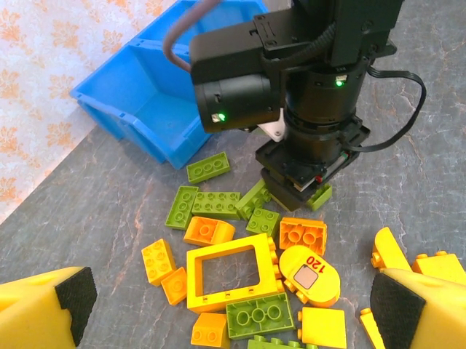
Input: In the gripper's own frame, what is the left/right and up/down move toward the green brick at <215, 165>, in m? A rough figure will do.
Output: 0.03 m left, then 0.10 m down
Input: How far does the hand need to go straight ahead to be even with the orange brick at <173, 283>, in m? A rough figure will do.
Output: 0.18 m
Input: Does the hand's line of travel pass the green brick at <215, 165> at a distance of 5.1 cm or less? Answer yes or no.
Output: no
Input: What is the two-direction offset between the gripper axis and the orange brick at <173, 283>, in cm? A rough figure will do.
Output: 7 cm left, then 19 cm down
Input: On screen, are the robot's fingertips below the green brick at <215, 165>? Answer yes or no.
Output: yes
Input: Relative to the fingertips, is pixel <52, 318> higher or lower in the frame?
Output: lower
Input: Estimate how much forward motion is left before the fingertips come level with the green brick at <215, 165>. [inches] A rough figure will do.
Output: 13 in
